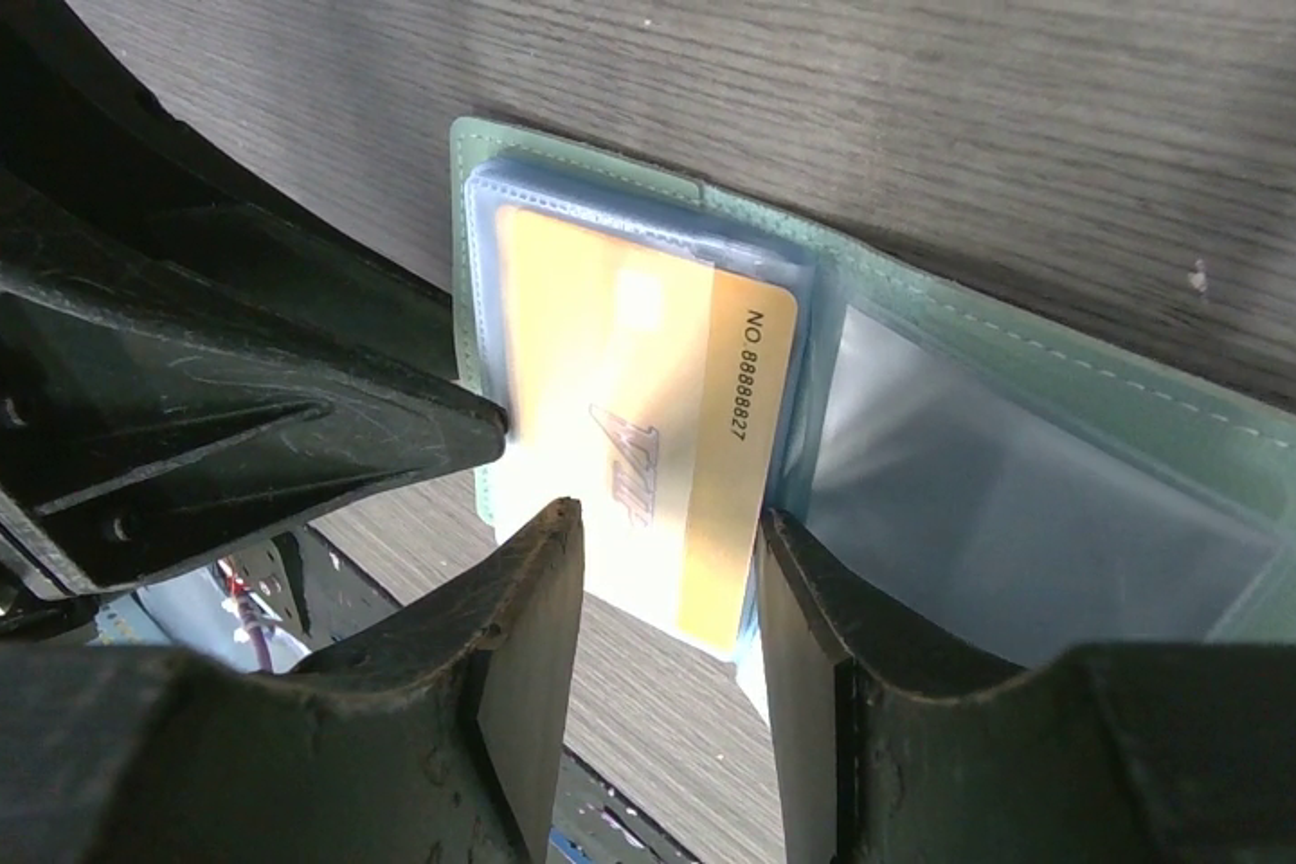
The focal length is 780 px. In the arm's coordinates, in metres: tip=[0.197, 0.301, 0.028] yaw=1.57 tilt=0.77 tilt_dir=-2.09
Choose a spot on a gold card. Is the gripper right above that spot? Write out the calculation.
Gold card: pixel (636, 378)
Where the gripper would land: (681, 512)
Gap right in the image ≈ -0.008 m
Gap up in the image ≈ 0.027 m
Image right, in the arm's axes = (cos(yaw), sin(yaw)) = (cos(1.57), sin(1.57)) = (0.001, 1.000)
Image up, in the arm's axes = (-sin(yaw), cos(yaw)) = (-1.000, 0.001)
Move = gap right · image right + gap up · image up = -0.008 · (0.001, 1.000) + 0.027 · (-1.000, 0.001) = (-0.027, -0.008) m
Target = tip + move = (0.197, 0.301) + (-0.027, -0.008) = (0.170, 0.293) m
Distance to move = √((-0.027)² + (-0.008)²) = 0.028 m
Lined up (within 0.02 m)? 0.028 ≥ 0.02, so no
